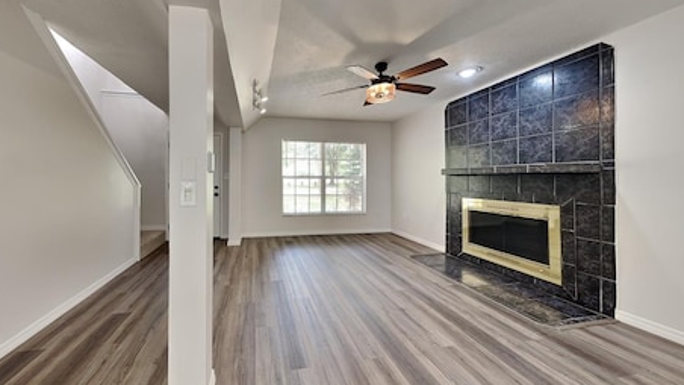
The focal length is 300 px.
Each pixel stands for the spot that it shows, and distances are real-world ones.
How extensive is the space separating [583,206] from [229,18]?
3.36 m

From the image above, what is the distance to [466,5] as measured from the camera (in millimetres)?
2136

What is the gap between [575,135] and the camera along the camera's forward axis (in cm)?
313

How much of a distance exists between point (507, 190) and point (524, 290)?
1.12 metres

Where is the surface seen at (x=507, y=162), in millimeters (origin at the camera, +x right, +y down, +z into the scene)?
(1829, -369, 3846)

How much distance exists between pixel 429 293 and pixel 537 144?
6.26 ft

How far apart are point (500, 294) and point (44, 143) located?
13.8ft

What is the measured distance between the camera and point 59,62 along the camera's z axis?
188cm

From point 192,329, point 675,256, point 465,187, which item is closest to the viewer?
point 192,329

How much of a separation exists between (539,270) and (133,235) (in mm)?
4746

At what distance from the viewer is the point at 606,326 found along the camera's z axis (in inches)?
109

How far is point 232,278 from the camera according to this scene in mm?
3296

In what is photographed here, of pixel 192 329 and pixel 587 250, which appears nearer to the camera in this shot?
pixel 192 329

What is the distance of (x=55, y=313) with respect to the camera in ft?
6.75

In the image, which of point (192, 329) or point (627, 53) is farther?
point (627, 53)

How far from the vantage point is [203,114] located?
1337mm

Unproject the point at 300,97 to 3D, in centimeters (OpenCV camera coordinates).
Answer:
(-67, -136, 412)

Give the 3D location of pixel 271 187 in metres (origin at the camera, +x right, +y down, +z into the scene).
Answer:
(-1.47, -0.12, 5.60)

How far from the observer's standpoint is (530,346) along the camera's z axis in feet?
7.75

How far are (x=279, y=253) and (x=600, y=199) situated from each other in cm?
358

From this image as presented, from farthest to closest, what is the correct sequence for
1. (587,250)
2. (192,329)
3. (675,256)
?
(587,250) > (675,256) > (192,329)

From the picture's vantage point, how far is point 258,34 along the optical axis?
6.56ft

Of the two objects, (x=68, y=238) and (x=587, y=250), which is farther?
(x=587, y=250)
